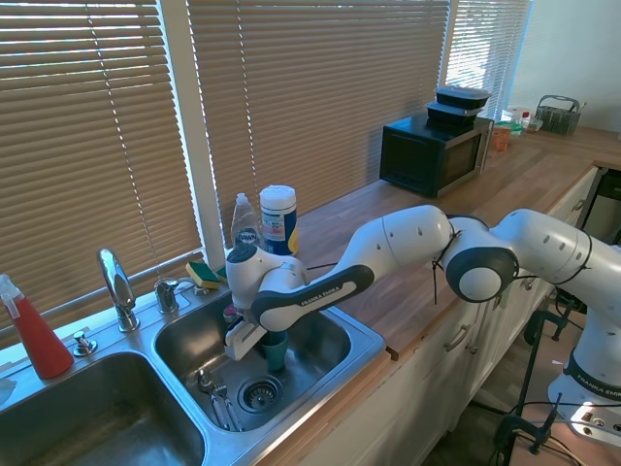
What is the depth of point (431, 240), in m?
0.712
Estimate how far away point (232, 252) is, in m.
0.856
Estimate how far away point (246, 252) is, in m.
0.841
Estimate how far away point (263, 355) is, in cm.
102.1
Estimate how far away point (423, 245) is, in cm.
71.6
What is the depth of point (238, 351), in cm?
91.1
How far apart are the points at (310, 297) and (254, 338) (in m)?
0.277
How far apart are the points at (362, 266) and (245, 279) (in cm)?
26.0
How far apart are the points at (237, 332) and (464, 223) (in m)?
0.543
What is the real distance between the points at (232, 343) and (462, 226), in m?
0.554
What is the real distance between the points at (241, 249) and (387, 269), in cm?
31.9
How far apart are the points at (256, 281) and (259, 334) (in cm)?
18.3
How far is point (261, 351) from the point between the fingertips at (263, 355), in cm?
4.0
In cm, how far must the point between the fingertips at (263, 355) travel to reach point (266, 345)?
4.3
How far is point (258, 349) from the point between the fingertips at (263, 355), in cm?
5.1
